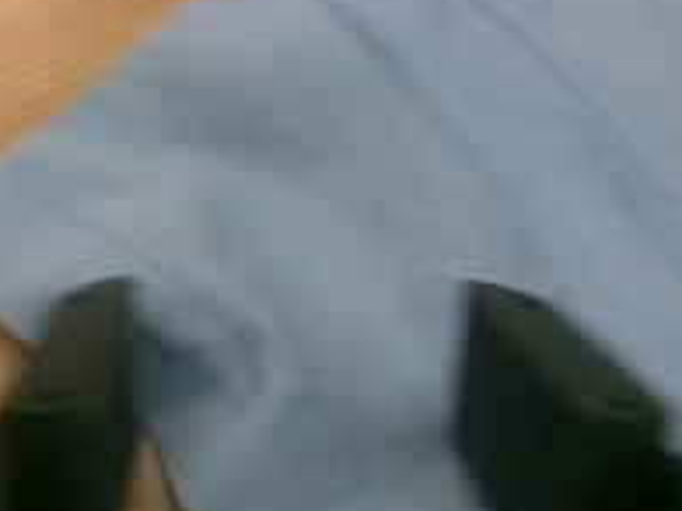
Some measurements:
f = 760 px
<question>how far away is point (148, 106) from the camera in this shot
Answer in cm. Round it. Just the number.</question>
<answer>13</answer>
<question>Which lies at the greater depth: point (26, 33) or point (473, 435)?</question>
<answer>point (26, 33)</answer>
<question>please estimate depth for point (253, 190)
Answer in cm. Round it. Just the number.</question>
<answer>12</answer>
